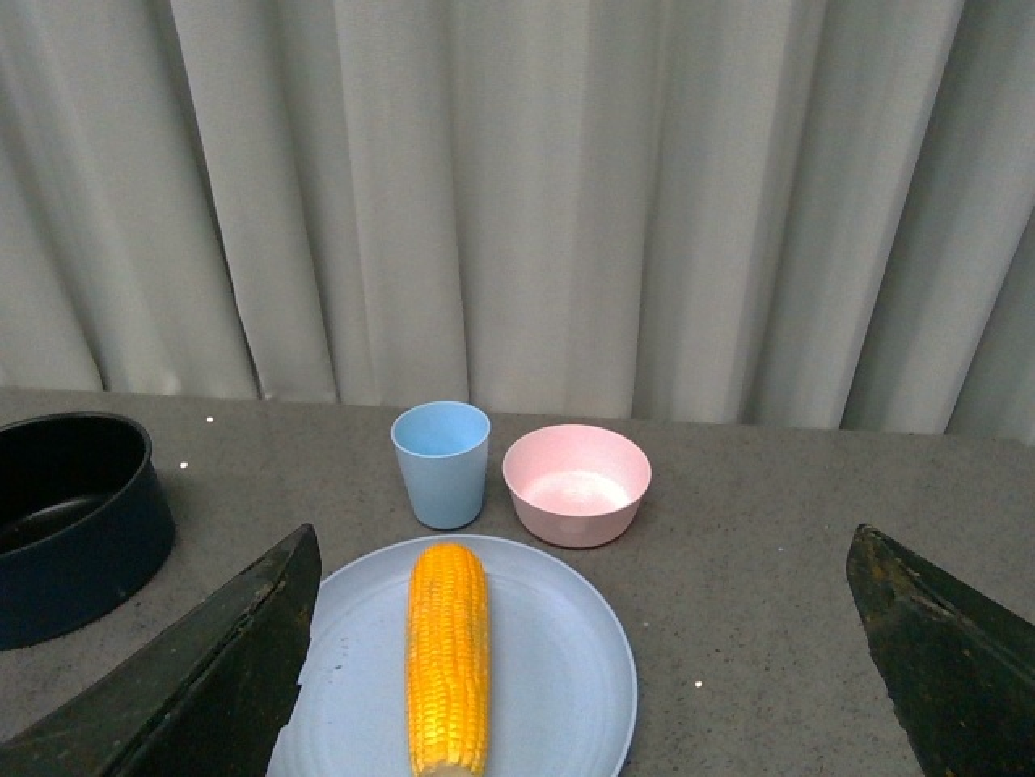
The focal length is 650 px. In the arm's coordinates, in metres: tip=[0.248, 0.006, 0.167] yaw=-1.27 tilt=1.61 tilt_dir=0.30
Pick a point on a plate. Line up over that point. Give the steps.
Plate: at (561, 716)
Going straight down, the gripper lands: below the picture
Offset right in the picture ≈ 0.009 m
Offset up in the picture ≈ 0.169 m
Picture right, in the arm's axes = (cos(yaw), sin(yaw)) = (cos(-1.27), sin(-1.27)) = (0.296, -0.955)
Picture up, in the arm's axes = (-sin(yaw), cos(yaw)) = (0.955, 0.296)
Move = offset right × picture right + offset up × picture up = 0.009 × (0.296, -0.955) + 0.169 × (0.955, 0.296) = (0.164, 0.041) m
Goal = tip + move = (0.248, 0.006) + (0.164, 0.041) = (0.412, 0.047) m
Distance to move = √(0.164² + 0.041²) = 0.169 m
Lined up to begin with (within 0.02 m)? 0.169 ≥ 0.02, so no
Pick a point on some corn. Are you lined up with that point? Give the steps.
Corn: at (447, 630)
Going straight down, the gripper lands: below the picture
Offset right in the picture ≈ -0.057 m
Offset up in the picture ≈ 0.194 m
Picture right, in the arm's axes = (cos(yaw), sin(yaw)) = (cos(-1.27), sin(-1.27)) = (0.296, -0.955)
Picture up, in the arm's axes = (-sin(yaw), cos(yaw)) = (0.955, 0.296)
Move = offset right × picture right + offset up × picture up = -0.057 × (0.296, -0.955) + 0.194 × (0.955, 0.296) = (0.168, 0.112) m
Goal = tip + move = (0.248, 0.006) + (0.168, 0.112) = (0.416, 0.118) m
Distance to move = √(0.168² + 0.112²) = 0.202 m
Lined up (within 0.02 m)? 0.202 ≥ 0.02, so no
